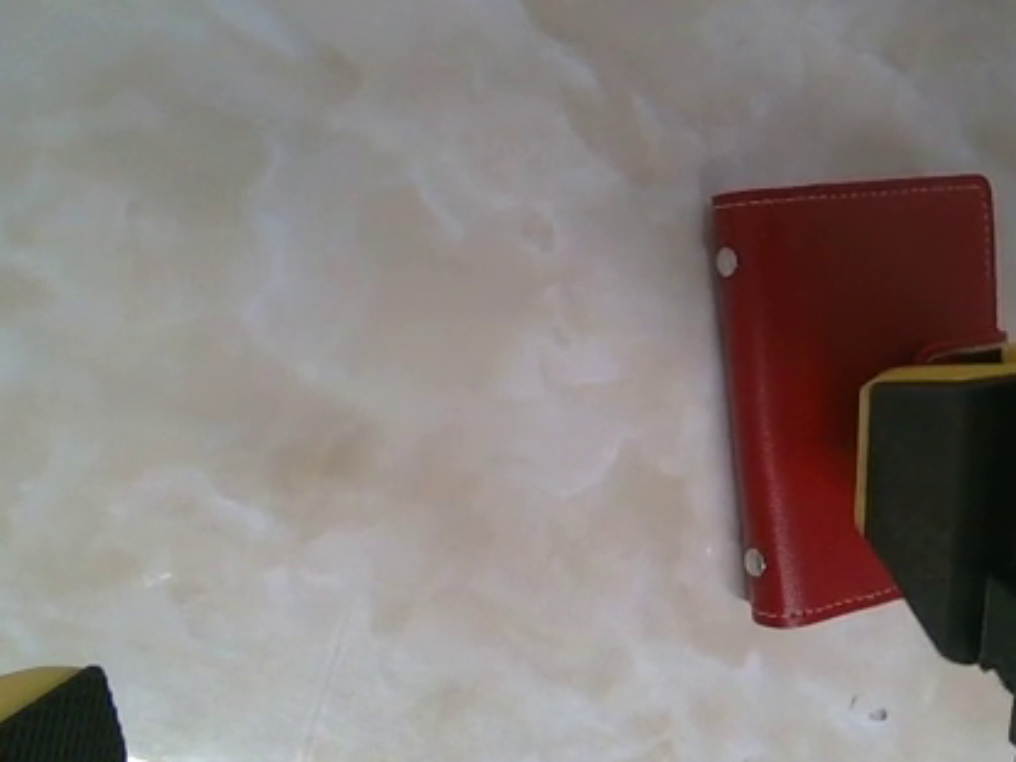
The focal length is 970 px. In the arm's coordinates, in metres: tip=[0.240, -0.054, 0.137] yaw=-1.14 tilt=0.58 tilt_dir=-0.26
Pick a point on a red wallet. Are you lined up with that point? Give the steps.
Red wallet: at (850, 282)
Spot straight below the gripper: (365, 515)
Error right in the image ≈ 0.111 m
Error up in the image ≈ 0.054 m
Image right, in the arm's axes = (cos(yaw), sin(yaw)) = (cos(-1.14), sin(-1.14)) = (0.418, -0.909)
Image up, in the arm's axes = (-sin(yaw), cos(yaw)) = (0.909, 0.418)
Move = error right × image right + error up × image up = 0.111 × (0.418, -0.909) + 0.054 × (0.909, 0.418) = (0.095, -0.078) m
Goal = tip + move = (0.240, -0.054) + (0.095, -0.078) = (0.335, -0.132) m
Length of the move = √(0.095² + (-0.078)²) = 0.123 m
Lined up (within 0.02 m)? 0.123 ≥ 0.02, so no
